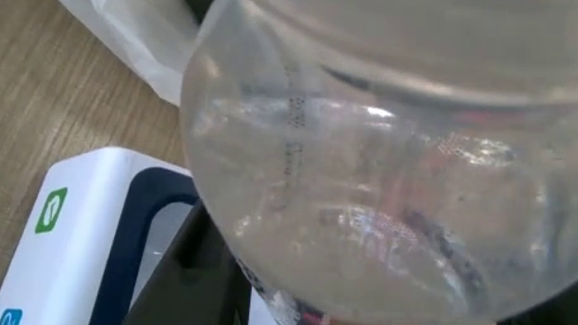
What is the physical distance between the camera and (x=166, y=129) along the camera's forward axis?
0.234 m

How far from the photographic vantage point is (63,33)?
0.669 feet

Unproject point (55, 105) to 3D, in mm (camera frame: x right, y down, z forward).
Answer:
(-105, -26, 194)

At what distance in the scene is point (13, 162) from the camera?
7.00 inches

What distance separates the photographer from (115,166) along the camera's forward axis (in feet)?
0.518

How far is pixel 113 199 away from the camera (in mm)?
154

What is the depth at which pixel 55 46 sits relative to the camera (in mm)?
200

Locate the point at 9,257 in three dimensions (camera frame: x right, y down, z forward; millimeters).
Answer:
(-110, 38, 171)

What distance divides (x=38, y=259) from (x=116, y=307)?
0.035m

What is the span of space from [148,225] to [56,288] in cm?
3.5

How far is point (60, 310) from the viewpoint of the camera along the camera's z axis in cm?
13.7

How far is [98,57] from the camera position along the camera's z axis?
8.41 inches

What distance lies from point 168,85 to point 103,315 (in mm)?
105

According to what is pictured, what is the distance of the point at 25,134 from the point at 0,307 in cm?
7.0

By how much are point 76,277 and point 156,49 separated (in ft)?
0.336

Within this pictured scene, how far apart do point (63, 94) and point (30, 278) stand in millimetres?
88

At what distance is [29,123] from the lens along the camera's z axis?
0.607 feet

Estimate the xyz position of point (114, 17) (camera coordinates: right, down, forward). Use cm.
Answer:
(-7.4, -6.2, 18.1)
